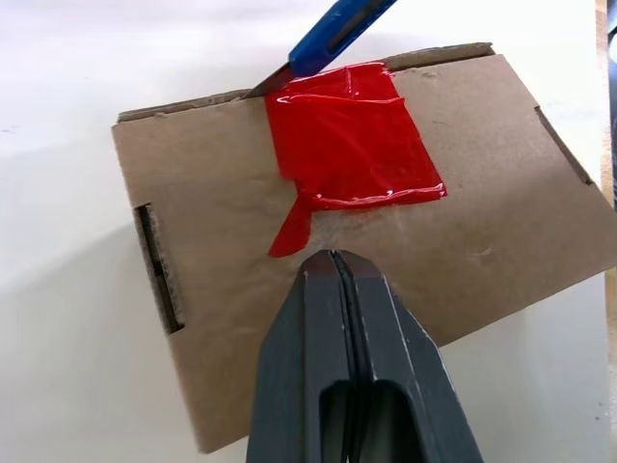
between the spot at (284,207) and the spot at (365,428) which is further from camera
The spot at (284,207).
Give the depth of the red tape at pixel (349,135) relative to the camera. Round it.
12 centimetres.
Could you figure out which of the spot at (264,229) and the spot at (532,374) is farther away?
The spot at (532,374).
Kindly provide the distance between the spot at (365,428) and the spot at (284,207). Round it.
6 centimetres.
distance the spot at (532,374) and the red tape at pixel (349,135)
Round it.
13 centimetres.
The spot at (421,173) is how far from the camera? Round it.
12 centimetres.
